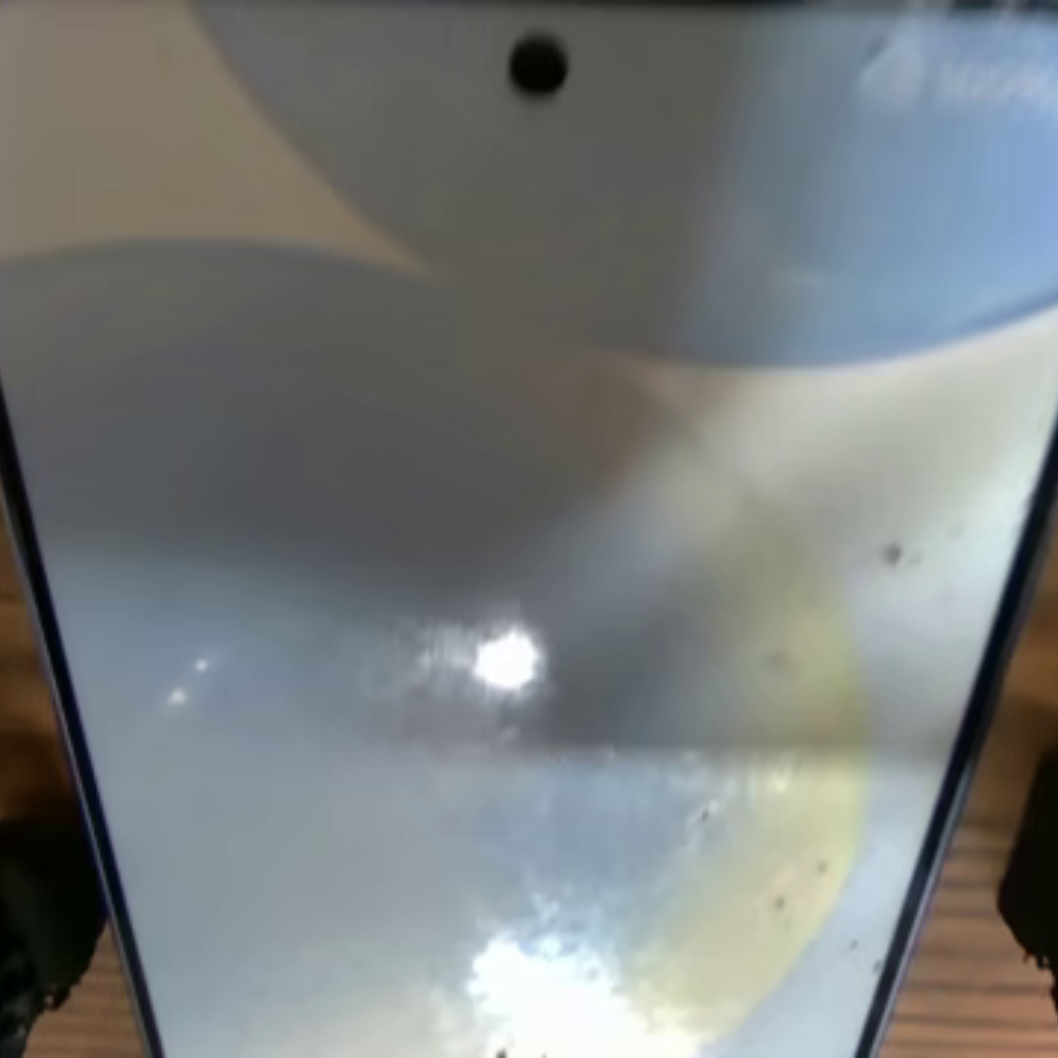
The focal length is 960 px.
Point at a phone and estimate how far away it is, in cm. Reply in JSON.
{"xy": [536, 327], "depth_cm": 6.3}
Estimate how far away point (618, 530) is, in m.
0.070
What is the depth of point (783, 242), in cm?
6.0
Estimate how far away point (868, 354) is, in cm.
6.3
